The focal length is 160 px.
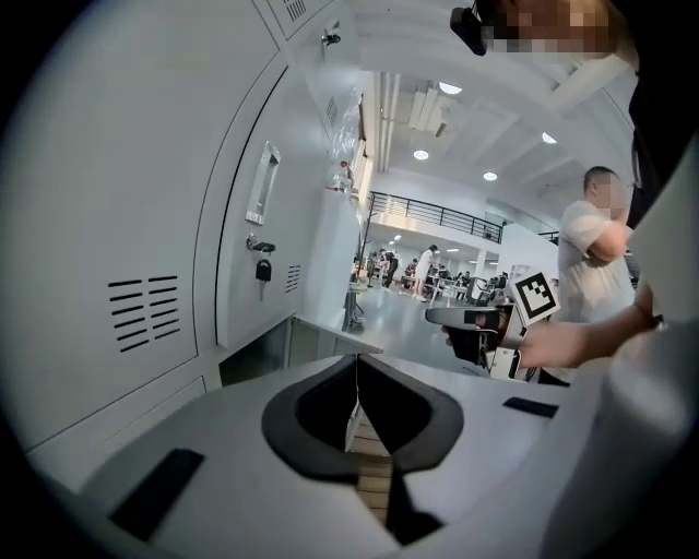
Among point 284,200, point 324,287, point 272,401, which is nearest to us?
point 272,401

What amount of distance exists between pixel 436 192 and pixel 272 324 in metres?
6.467

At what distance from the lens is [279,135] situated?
189 mm

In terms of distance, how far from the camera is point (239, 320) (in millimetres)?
203

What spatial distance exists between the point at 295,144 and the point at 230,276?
24.7 centimetres

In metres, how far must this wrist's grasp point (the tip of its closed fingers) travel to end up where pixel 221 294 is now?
0.182

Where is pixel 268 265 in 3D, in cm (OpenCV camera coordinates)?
(-10.6, -1.6, 19.8)

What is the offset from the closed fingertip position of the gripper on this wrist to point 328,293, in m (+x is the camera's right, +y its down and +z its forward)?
(-0.088, -0.003, 0.454)

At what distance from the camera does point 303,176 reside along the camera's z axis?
300 millimetres

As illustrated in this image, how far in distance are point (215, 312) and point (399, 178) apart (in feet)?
21.624

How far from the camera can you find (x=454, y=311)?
216mm

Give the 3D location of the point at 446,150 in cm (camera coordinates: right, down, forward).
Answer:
(303.1, -412.0, 406.2)

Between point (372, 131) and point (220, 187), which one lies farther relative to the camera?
point (372, 131)

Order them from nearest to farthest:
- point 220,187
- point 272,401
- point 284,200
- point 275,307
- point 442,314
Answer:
point 272,401
point 220,187
point 442,314
point 284,200
point 275,307

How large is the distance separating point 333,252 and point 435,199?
6.079 meters

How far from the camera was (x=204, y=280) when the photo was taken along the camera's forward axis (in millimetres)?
151

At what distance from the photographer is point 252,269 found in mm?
216

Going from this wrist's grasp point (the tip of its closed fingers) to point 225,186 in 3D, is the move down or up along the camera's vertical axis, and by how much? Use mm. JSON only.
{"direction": "up", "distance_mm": 159}

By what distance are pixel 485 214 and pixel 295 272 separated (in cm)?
685.0

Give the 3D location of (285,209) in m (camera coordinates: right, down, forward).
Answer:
(-0.119, -0.126, 0.274)

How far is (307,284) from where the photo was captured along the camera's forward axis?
0.487 m

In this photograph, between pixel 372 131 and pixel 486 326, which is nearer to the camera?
pixel 486 326

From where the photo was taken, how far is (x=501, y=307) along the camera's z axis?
0.178 metres

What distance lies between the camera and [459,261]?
16.343 ft

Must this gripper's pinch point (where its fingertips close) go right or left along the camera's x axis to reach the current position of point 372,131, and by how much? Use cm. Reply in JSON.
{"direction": "right", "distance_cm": 64.7}

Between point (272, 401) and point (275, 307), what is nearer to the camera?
point (272, 401)

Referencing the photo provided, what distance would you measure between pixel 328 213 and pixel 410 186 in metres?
6.088
